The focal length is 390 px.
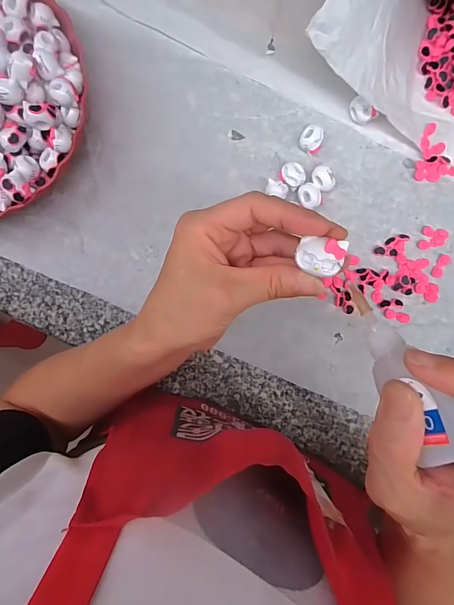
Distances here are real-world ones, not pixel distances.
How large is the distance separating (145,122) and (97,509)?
35.7 cm

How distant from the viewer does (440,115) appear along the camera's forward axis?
36.7 centimetres

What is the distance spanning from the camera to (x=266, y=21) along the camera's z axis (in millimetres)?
380

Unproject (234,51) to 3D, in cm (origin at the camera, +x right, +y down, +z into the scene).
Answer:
(0.8, -25.5, 39.3)

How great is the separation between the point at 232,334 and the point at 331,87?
0.271 meters

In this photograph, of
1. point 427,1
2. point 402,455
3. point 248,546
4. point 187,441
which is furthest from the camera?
point 427,1

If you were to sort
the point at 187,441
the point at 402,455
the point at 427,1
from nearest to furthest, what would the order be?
the point at 402,455
the point at 187,441
the point at 427,1

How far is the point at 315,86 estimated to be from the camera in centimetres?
39.1

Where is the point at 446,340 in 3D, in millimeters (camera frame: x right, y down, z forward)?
(220, 38, 387)

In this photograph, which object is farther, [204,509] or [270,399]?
[270,399]

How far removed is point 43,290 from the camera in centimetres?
41.8

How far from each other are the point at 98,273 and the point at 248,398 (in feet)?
0.677

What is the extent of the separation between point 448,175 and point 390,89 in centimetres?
10.5

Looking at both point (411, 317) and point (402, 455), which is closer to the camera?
point (402, 455)

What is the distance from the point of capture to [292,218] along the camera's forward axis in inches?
7.92

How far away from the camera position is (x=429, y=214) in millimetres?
387

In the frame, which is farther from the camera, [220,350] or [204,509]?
[220,350]

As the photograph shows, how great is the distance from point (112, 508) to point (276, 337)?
24.3cm

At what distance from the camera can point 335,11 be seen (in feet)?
0.973

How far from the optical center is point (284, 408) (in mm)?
402

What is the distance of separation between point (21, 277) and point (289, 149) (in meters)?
0.317

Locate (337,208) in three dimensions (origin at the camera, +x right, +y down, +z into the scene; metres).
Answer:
(0.114, -0.097, 0.396)

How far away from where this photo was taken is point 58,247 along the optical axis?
1.352 ft
